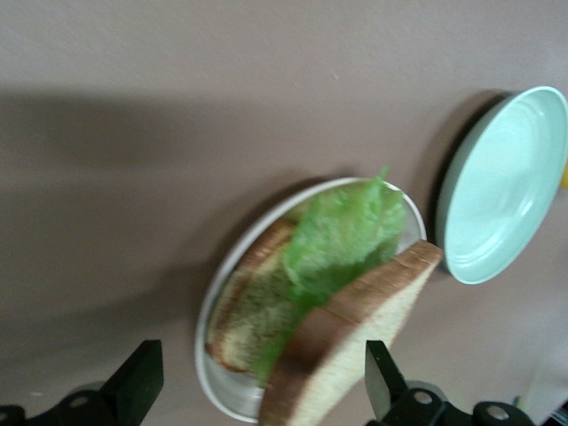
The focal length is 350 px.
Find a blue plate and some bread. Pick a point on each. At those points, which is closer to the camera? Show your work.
Blue plate: at (500, 186), depth ≈ 36.4 cm
Bread: at (320, 366), depth ≈ 16.0 cm
Compare the depths: 16.0 < 36.4
Closer to the camera: bread
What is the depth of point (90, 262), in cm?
17.6
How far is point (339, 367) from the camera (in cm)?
17.9
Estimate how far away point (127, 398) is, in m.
0.12
